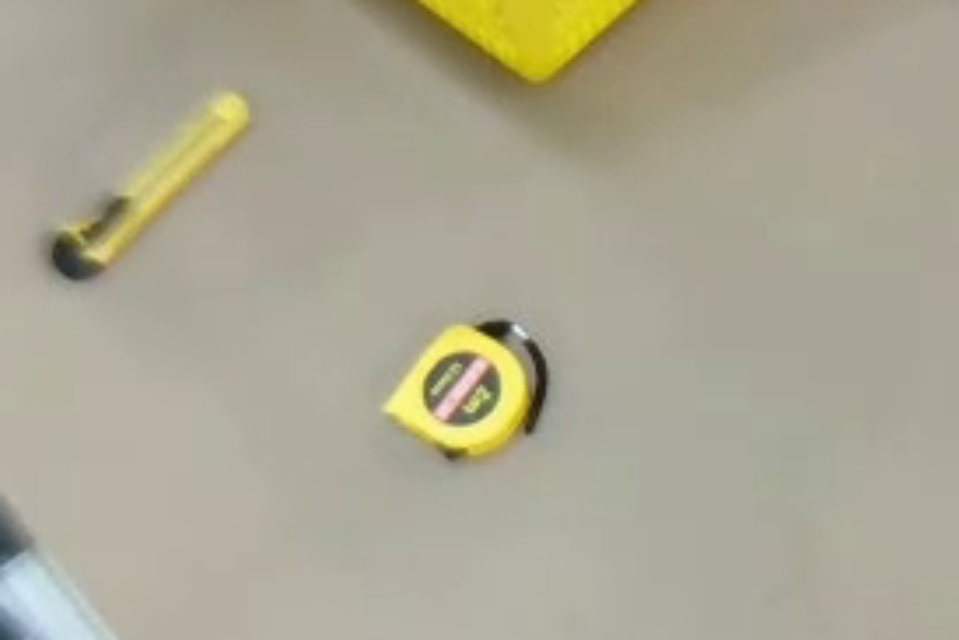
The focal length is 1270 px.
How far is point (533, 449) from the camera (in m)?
0.62
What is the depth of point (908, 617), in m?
0.58
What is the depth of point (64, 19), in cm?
75.6
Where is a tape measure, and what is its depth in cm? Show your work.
Position in the image: (470, 389)
Opposite edges: (437, 446), (520, 330)
Apparent size = √((520 − 437)² + (446 − 330)²) = 143 px
Real size ≈ 7.2 cm
Depth = focal length × real size ÷ apparent size = 1270 × 7.2 ÷ 143 = 63.9 cm
